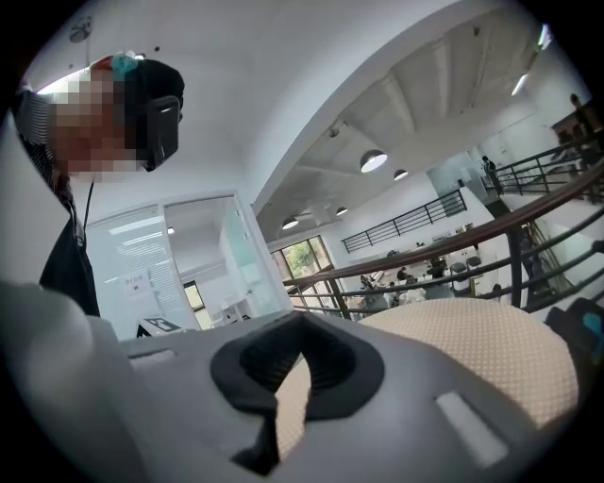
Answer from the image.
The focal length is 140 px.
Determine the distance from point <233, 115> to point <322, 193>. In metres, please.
The segment joining point <233, 115> and point <322, 193> has a length of 5.063 metres.
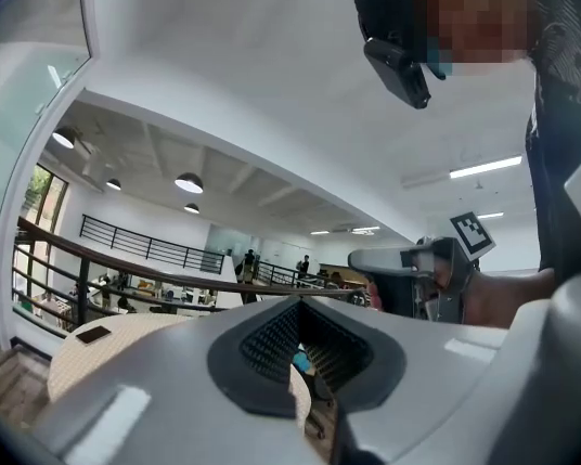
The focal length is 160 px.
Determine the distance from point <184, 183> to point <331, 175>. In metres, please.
The segment joining point <184, 183> and point <331, 175> has a length of 2.484 metres.
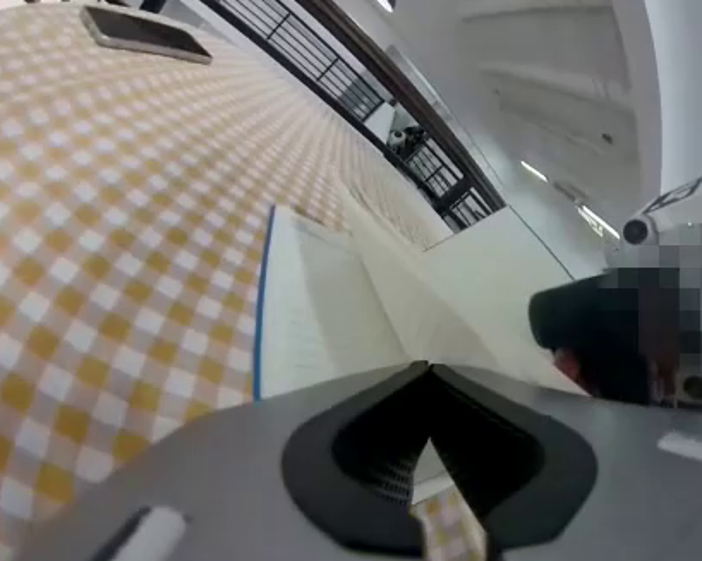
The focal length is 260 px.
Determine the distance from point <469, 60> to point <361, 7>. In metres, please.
The segment joining point <469, 60> and point <361, 7> has a length of 3.139 metres.
